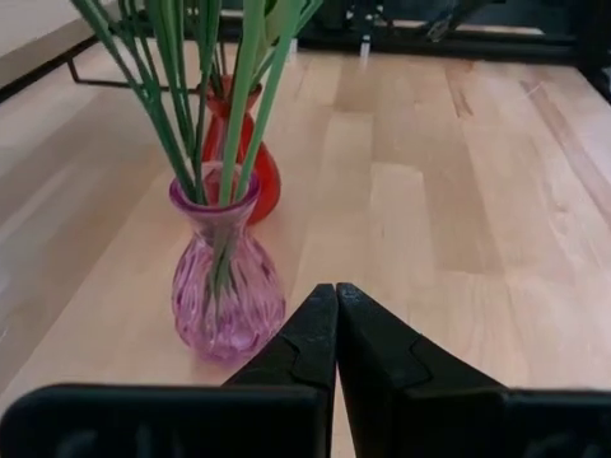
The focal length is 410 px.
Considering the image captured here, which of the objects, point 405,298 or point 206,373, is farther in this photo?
point 405,298

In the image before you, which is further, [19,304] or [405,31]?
[405,31]

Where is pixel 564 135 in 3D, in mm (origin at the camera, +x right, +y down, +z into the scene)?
(277, -100, 454)

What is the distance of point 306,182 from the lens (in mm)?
372

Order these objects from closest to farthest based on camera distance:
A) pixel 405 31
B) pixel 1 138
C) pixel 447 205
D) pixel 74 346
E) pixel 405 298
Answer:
1. pixel 74 346
2. pixel 405 298
3. pixel 447 205
4. pixel 1 138
5. pixel 405 31

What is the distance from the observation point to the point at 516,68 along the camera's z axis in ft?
1.960

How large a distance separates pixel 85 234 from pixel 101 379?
13.1 cm

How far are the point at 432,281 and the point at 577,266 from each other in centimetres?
11.2

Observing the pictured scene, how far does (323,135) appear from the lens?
43.6cm

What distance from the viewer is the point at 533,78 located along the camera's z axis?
57.6 cm

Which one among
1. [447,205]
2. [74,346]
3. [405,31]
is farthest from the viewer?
[405,31]

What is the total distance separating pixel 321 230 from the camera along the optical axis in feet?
1.063

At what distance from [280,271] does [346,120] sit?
0.237 meters

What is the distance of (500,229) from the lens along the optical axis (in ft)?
1.096

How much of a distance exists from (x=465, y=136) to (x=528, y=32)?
343 millimetres

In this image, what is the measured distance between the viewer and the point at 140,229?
12.46 inches

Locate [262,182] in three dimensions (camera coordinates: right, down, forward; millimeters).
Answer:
(-32, -35, 307)

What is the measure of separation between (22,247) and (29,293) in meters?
0.051

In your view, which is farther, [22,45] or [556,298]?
[556,298]

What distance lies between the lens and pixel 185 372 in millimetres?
229

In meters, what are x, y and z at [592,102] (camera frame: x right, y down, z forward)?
(0.352, -0.156, 0.522)

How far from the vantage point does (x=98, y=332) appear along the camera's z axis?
245 mm

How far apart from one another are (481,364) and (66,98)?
0.515 m
